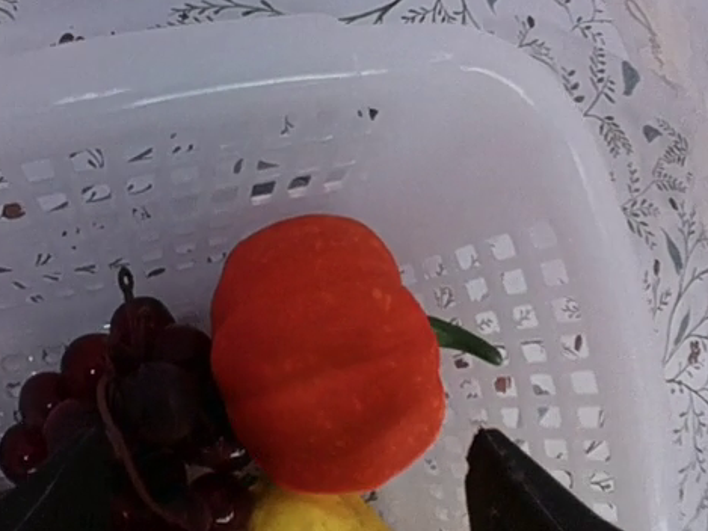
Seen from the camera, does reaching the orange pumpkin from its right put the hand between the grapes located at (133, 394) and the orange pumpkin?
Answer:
No.
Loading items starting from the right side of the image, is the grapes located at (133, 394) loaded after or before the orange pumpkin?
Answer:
After.
